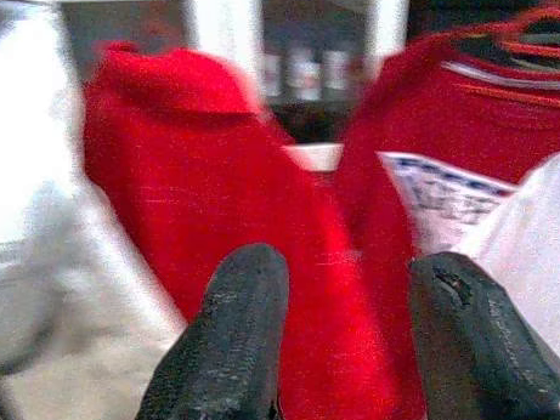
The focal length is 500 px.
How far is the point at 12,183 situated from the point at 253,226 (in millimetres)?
180

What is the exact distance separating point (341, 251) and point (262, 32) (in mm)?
799

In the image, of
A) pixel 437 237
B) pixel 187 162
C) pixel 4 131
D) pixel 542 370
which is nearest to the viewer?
pixel 542 370

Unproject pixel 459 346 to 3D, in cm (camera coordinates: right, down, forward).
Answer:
(2.6, 2.0, 7.1)

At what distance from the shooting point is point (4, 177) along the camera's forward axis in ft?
1.16

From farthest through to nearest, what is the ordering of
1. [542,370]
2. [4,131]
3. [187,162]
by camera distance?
[187,162], [4,131], [542,370]

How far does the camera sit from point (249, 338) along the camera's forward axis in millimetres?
69

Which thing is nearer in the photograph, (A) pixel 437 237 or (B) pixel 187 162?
(B) pixel 187 162

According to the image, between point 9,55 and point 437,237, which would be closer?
point 9,55

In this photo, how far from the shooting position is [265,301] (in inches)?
3.02

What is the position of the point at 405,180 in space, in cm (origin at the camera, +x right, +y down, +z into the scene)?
(15.4, -3.6, 60.8)

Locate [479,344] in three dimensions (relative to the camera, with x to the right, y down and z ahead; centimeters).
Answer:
(2.7, 1.8, 6.6)

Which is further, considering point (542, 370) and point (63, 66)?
point (63, 66)

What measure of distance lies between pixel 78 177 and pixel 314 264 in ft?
0.60

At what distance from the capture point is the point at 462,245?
430 mm

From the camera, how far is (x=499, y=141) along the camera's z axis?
0.53m

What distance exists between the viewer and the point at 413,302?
0.316 ft

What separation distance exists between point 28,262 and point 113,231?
7.2 cm

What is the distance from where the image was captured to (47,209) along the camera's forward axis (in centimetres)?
36.0

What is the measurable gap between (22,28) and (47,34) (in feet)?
0.07

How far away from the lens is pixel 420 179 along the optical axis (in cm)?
59.7

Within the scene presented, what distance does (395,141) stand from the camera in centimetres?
59.7

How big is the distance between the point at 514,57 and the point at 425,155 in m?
0.14
